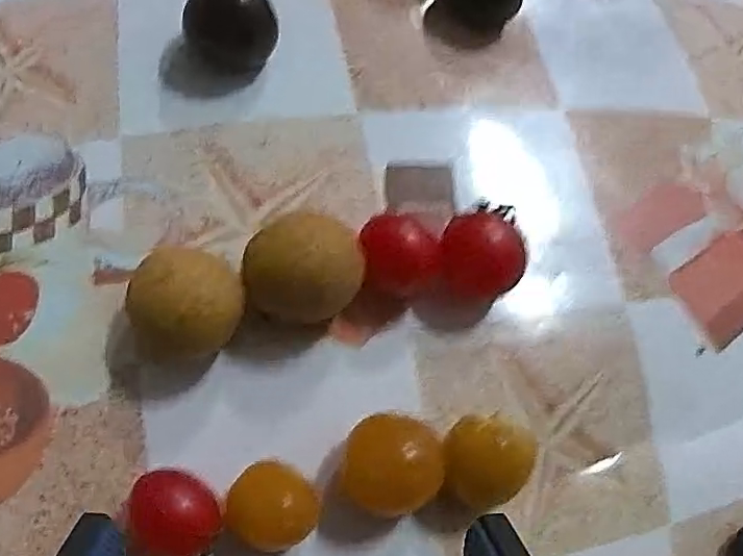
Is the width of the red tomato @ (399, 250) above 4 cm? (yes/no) No.
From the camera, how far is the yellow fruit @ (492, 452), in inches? Measured from the camera, the yellow fruit @ (492, 452) is 5.3 in away.
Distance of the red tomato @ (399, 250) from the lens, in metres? The distance from the camera to the red tomato @ (399, 250) is 0.146 m.
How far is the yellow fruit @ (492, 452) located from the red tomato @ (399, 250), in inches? Measured point to point, the yellow fruit @ (492, 452) and the red tomato @ (399, 250) are 2.0 in apart.
